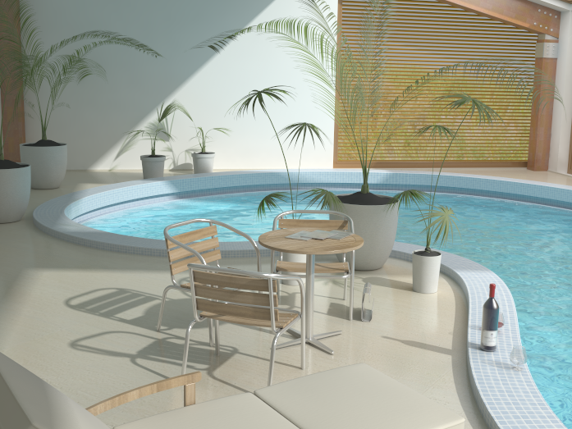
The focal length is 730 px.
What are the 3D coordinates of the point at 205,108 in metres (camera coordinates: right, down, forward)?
(-1.43, -1.89, 13.03)

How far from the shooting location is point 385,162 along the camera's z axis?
14.0 meters

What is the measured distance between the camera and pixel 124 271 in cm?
662

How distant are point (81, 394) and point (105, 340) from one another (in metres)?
0.83

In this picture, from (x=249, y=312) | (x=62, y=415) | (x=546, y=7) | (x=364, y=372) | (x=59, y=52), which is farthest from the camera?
(x=546, y=7)

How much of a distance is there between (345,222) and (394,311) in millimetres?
784

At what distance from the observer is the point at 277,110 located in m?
13.3

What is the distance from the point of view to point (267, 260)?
7086mm

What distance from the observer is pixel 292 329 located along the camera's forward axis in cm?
514

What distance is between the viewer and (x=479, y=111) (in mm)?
5543

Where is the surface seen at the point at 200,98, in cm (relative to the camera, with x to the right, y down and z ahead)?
(-151, -206, 1298)

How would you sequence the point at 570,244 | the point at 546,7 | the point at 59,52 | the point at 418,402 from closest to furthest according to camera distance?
the point at 418,402, the point at 570,244, the point at 59,52, the point at 546,7

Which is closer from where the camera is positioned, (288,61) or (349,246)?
(349,246)

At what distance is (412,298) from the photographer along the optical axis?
5.96 m

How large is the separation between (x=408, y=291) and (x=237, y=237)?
3462 millimetres

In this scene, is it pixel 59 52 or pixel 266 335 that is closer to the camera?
pixel 266 335

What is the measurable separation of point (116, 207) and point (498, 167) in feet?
25.3

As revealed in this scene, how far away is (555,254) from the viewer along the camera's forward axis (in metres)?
8.53

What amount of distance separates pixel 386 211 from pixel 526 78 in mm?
9642

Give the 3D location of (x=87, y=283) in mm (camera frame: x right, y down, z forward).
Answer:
(-1674, 581, 6262)

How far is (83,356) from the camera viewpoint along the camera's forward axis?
4.70 metres

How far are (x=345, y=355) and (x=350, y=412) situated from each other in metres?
1.76

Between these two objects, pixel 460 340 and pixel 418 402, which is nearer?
pixel 418 402
